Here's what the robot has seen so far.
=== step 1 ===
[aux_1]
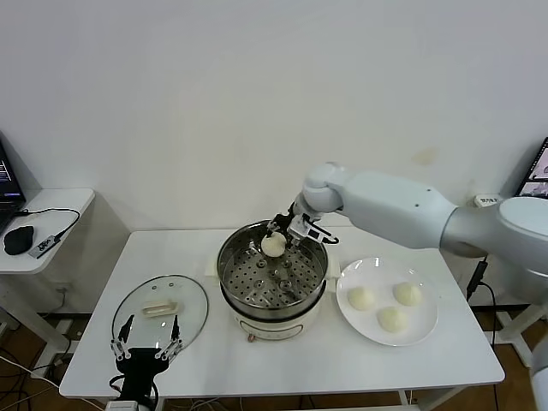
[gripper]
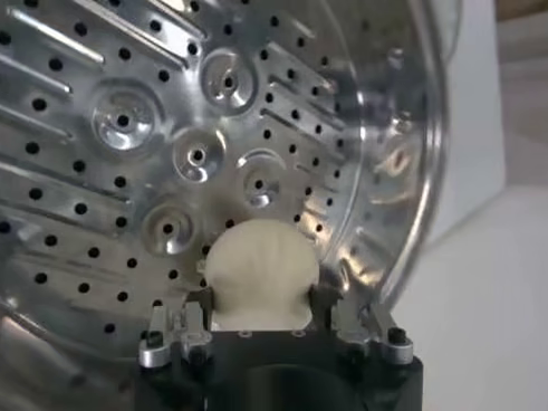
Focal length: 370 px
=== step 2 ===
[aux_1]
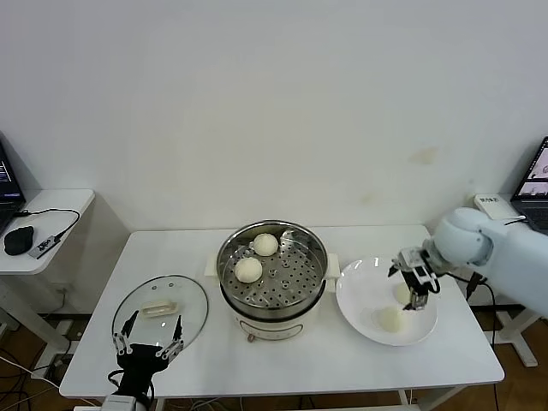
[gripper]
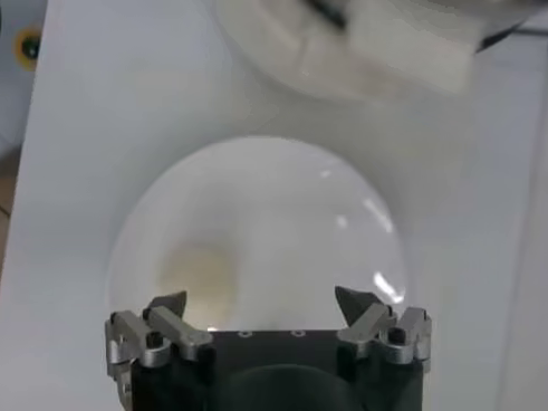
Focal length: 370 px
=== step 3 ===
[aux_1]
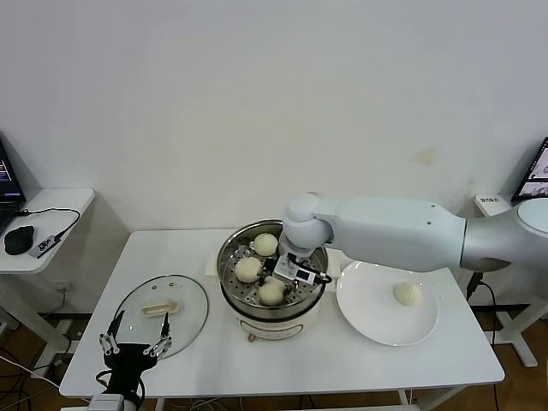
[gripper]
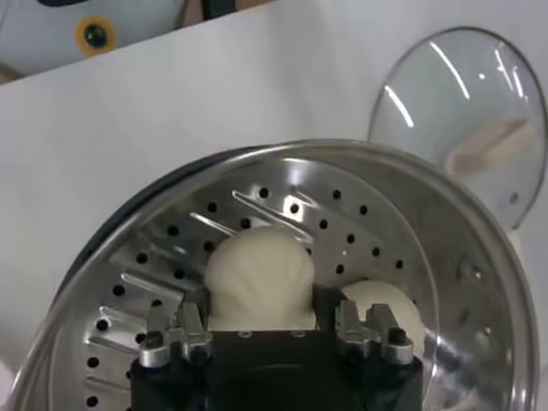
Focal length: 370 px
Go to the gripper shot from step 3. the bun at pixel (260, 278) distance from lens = 22 cm.
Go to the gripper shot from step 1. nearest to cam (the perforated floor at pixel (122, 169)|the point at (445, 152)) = The perforated floor at pixel (122, 169).
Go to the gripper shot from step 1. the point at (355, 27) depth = 26 cm.
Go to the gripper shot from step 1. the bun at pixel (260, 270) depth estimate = 23 cm.
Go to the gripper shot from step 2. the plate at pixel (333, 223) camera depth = 41 cm.
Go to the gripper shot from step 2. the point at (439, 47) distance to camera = 22 cm.
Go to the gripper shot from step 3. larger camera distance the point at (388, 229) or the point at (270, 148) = The point at (388, 229).
